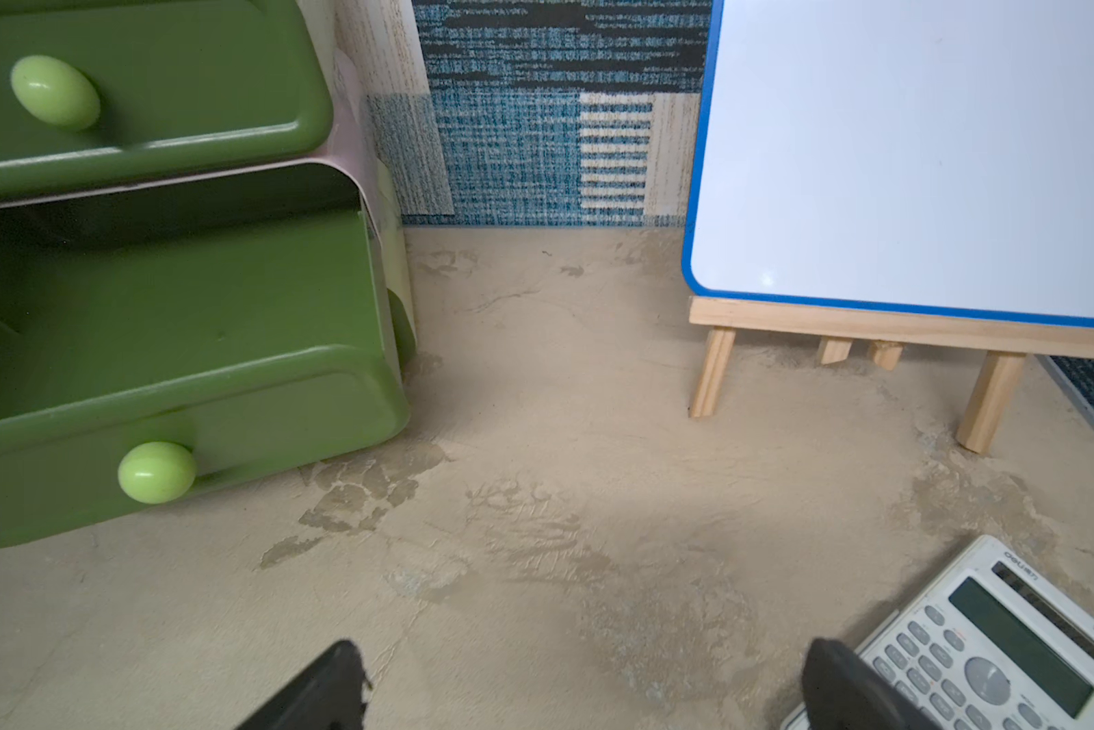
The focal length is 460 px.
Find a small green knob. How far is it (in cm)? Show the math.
Pixel: (157, 469)
Edge pixels: (157, 442), (157, 503)
Apparent span = 503 − 442 = 61 px
Physical span ≈ 2.4 cm
Depth = focal length × physical span ÷ apparent span = 460 × 2.4 ÷ 61 = 18.1 cm
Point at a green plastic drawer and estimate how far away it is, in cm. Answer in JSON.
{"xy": [198, 320], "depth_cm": 27.4}
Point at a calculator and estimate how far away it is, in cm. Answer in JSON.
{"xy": [992, 652], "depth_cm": 22.6}
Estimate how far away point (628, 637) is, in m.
0.244
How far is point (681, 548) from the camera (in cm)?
27.4
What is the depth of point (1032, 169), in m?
0.233
